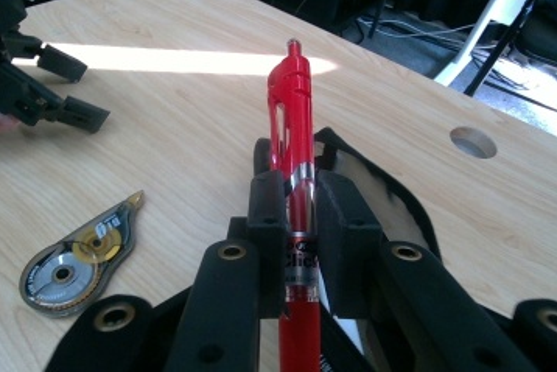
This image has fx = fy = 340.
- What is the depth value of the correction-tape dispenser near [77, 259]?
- 8.7 inches
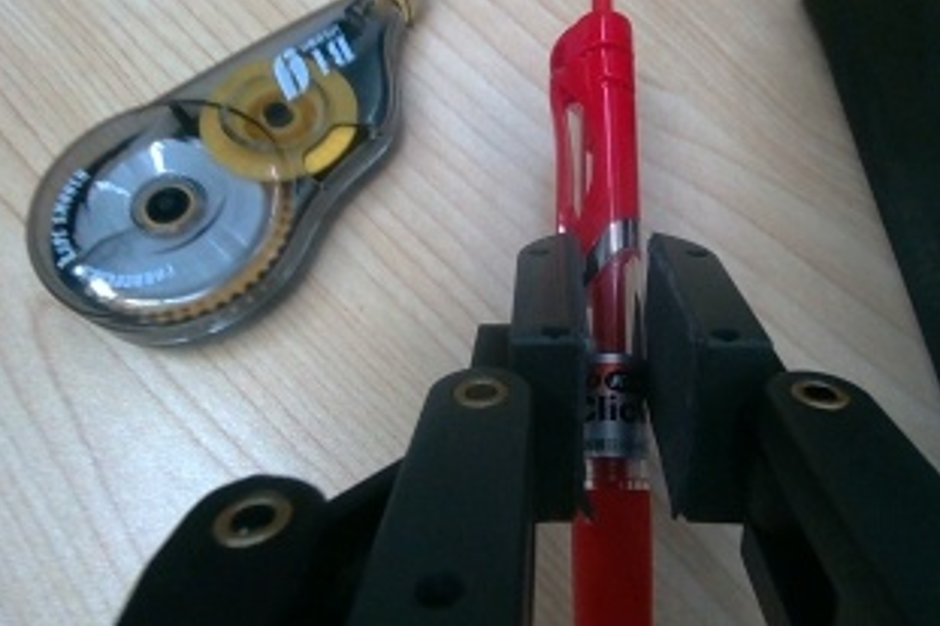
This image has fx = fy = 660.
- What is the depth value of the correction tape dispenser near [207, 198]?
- 4.9 inches
